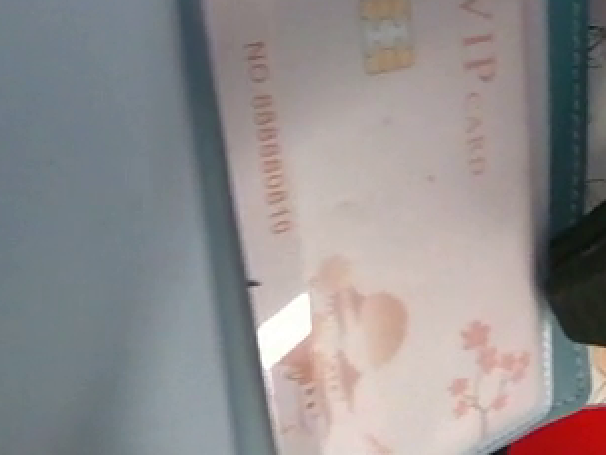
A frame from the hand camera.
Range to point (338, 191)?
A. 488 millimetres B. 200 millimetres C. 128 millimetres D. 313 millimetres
C.

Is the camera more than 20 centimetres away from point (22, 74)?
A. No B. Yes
A.

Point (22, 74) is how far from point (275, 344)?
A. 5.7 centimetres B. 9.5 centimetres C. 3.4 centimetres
A.

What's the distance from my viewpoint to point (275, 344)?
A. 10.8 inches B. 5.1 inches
B.

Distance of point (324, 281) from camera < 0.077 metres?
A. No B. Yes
A.

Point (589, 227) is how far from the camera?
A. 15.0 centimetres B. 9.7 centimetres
A.

